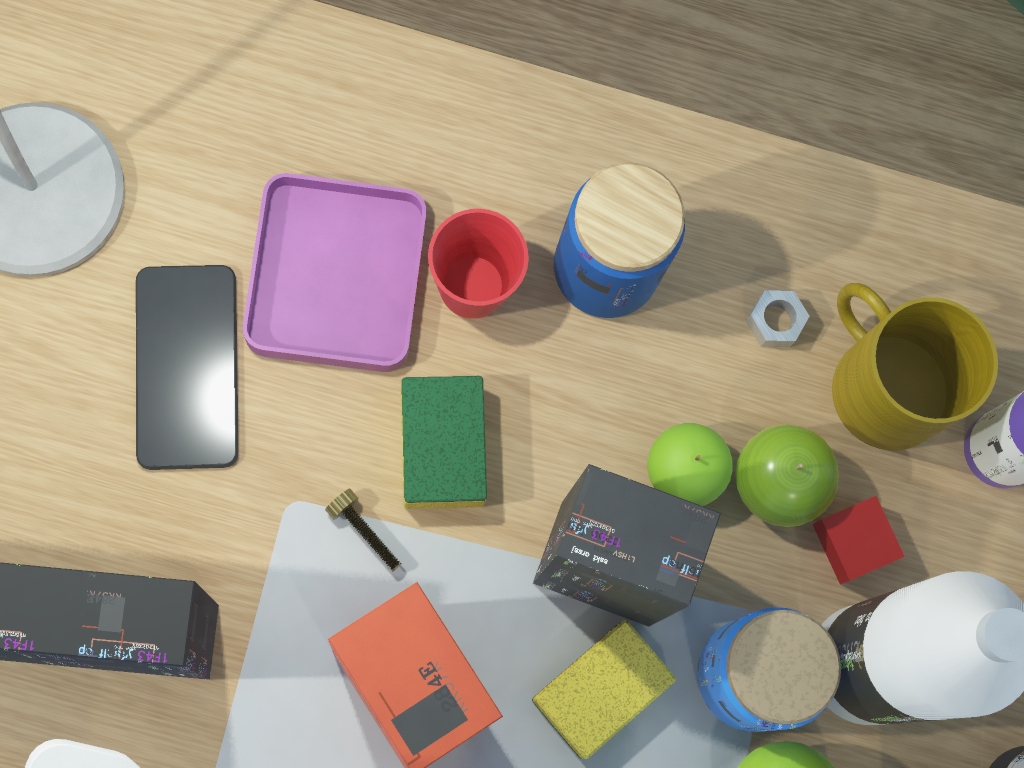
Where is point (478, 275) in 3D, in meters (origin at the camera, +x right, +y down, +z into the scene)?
(-0.025, -0.081, 1.381)

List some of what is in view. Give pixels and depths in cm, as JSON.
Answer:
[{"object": "sponge", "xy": [604, 689], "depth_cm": 130.0}, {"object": "tray", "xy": [334, 272], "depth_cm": 137.4}]

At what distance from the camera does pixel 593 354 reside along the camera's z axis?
4.524 ft

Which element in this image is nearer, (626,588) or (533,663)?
(626,588)

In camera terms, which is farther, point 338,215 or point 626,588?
point 338,215

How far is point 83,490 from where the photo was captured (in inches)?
52.41

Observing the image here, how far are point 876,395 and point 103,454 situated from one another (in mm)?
555

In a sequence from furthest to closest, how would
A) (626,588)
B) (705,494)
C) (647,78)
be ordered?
1. (647,78)
2. (705,494)
3. (626,588)

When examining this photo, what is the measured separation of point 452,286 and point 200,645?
0.334 metres

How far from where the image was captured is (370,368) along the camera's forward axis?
1.357 meters

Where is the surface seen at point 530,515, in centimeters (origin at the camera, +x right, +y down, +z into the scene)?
(1.4, 9.6, 135.1)

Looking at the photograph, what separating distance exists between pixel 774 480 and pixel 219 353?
413 millimetres

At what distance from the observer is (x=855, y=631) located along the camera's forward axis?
4.008 ft

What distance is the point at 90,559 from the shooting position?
1.322m

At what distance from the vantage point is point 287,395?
4.449ft

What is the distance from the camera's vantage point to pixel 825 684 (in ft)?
4.020

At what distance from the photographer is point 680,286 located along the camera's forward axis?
4.575 ft

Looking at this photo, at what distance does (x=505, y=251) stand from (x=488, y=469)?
16.1 centimetres
